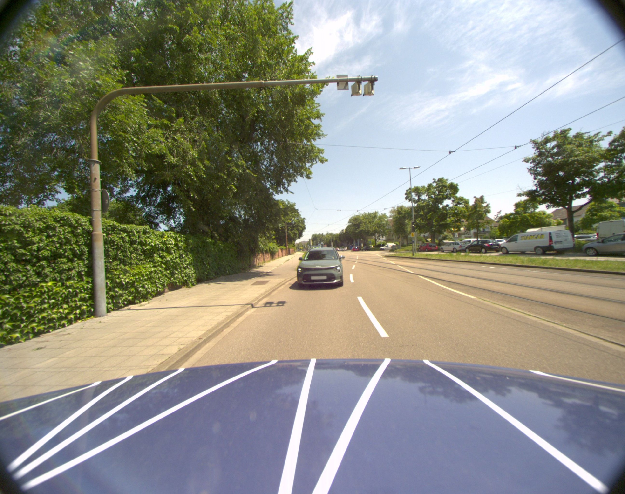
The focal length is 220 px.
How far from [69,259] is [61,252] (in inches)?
8.7

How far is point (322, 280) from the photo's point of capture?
7.97m

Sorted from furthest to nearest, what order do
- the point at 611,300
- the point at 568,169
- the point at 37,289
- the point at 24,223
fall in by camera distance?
the point at 568,169, the point at 611,300, the point at 37,289, the point at 24,223

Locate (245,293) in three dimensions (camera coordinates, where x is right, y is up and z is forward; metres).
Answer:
(-2.56, -1.65, 8.22)

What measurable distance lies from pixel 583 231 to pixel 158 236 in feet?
213

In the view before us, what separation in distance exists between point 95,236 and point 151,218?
1443 centimetres

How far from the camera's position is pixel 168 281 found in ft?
26.9

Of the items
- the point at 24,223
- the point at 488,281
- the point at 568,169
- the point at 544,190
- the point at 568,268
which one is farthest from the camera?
the point at 544,190

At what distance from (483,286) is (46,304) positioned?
11.9 m

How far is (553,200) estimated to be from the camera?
1857 cm

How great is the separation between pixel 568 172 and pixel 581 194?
354cm

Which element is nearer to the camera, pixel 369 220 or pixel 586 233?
pixel 586 233

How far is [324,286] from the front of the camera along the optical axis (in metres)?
9.58

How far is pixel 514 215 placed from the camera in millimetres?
46853

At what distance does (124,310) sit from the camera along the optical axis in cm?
607

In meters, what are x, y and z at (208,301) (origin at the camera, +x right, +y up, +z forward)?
(-3.42, -1.69, 7.14)

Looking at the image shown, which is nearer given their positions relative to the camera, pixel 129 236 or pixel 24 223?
pixel 24 223

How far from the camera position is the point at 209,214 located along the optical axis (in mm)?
12060

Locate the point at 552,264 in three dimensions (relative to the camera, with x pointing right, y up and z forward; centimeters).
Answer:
(1179, -71, 1086)

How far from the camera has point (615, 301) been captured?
17.4ft

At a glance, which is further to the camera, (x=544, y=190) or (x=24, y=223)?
(x=544, y=190)

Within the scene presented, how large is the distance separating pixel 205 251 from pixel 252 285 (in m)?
3.05

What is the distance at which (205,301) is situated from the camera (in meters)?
7.10
